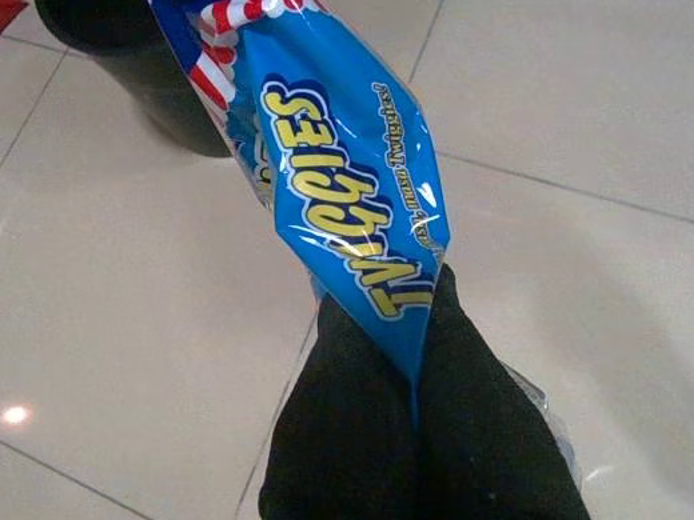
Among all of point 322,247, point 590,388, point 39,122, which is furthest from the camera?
point 39,122

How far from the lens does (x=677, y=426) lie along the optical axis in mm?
562

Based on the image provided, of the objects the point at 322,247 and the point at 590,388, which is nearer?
the point at 322,247

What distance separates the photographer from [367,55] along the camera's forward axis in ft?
0.308

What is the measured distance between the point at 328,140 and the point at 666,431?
2.006ft

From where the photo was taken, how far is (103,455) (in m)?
0.661

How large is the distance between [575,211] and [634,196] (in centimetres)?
6.9

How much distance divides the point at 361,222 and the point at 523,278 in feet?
1.876

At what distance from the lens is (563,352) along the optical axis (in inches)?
23.43

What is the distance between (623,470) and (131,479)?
0.551 meters

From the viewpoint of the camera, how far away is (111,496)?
65.3cm

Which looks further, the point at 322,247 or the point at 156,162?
the point at 156,162

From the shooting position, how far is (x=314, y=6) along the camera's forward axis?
0.302 ft

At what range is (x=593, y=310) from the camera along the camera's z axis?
1.972 feet

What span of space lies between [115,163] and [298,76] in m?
0.774

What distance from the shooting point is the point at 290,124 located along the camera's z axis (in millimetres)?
89

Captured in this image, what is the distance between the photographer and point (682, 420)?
1.844 ft

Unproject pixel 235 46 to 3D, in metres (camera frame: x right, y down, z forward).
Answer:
(-0.020, -0.037, 0.094)

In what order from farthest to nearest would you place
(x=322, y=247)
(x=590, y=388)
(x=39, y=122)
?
(x=39, y=122), (x=590, y=388), (x=322, y=247)

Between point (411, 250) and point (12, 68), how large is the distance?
97.7cm

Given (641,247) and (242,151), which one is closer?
(242,151)

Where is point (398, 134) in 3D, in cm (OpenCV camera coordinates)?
(0.8, -2.1, 9.2)

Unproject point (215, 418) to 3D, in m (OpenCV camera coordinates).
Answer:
(-0.156, 0.187, 0.642)
